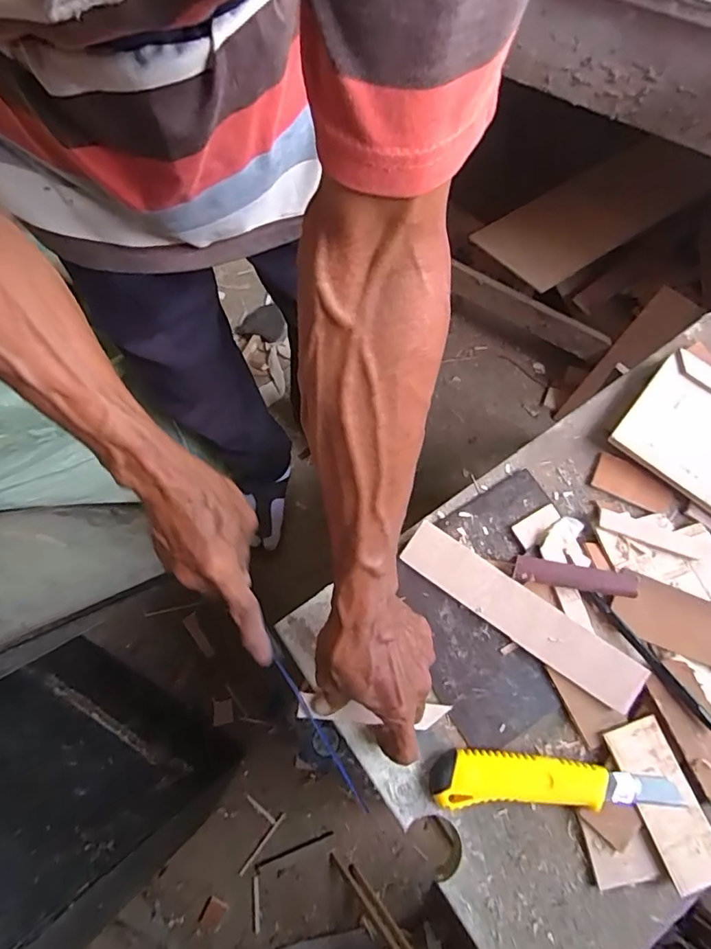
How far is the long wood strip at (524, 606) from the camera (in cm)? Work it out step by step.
Opposite edges: (409, 540), (638, 695)
Physical size parallel to the image plane ≈ 23.7 cm
Size in pixels = √((638 - 409)² + (695 - 540)²) = 277 px
Focal length ≈ 510 px
Depth = focal length × physical size / size in pixels = 510 × 23.7 / 277 = 43.6 cm
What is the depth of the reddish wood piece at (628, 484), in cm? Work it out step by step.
Opposite edges: (594, 466), (679, 505)
Physical size parallel to the image plane ≈ 8.9 cm
Size in pixels = √((679 - 594)² + (505 - 466)²) = 94 px
Depth = focal length × physical size / size in pixels = 510 × 8.9 / 94 = 48.3 cm
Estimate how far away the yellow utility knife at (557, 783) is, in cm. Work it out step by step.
Opposite edges: (427, 781), (671, 781)
Physical size parallel to the image plane ≈ 18.8 cm
Size in pixels = 671 - 427 = 244 px
Depth = focal length × physical size / size in pixels = 510 × 18.8 / 244 = 39.3 cm
